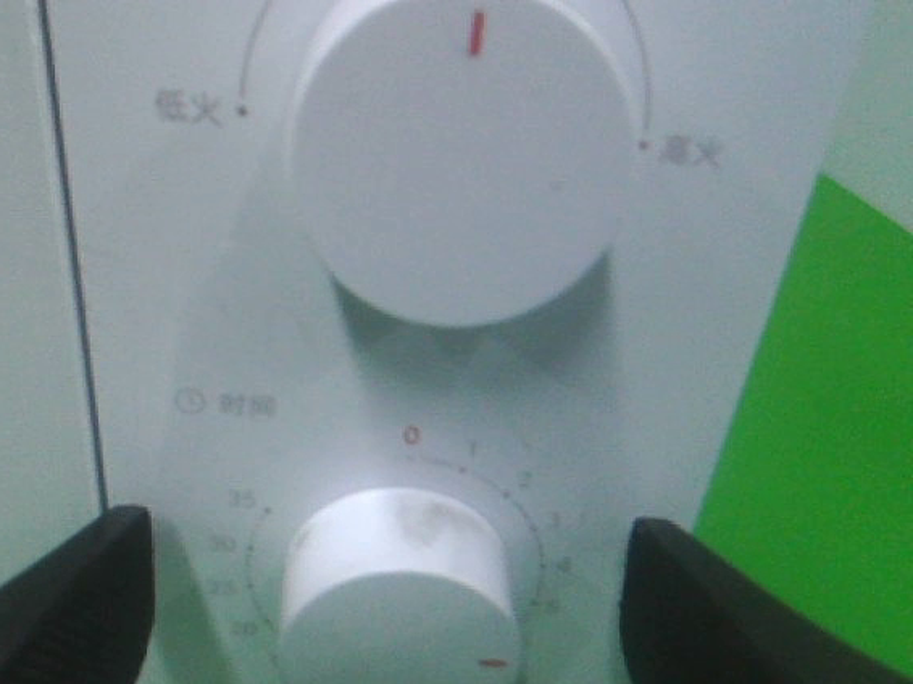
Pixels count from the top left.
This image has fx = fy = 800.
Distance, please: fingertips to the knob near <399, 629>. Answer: 0.009 metres.
